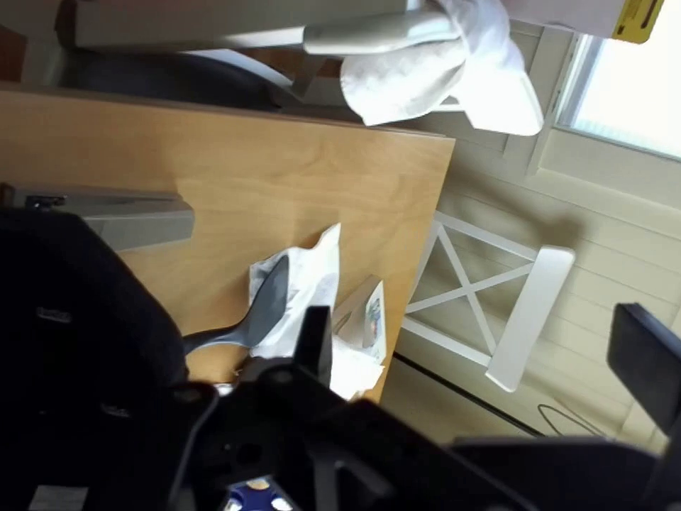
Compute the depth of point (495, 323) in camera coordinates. ~1.465m.
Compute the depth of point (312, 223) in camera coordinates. ~0.645m.
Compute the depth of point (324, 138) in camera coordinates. ~0.600m.
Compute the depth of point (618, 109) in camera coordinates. ~1.290m.
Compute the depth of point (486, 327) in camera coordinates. ~1.415m.
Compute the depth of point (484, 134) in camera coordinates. ~1.487m.
